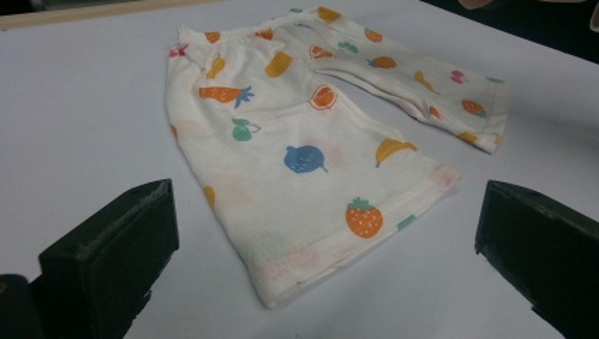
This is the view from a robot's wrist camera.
depth of the surface at (119, 189): 18.0 cm
true distance the surface at (421, 223) to the surface at (346, 98): 12.5 cm
the surface at (497, 146) depth (from camera): 26.0 cm
distance between the surface at (119, 189) and the surface at (497, 146): 28.9 cm
